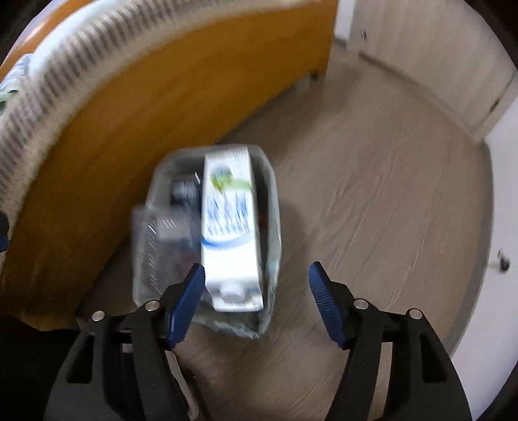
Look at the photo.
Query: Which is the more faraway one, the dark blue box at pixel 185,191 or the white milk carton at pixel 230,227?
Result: The dark blue box is farther.
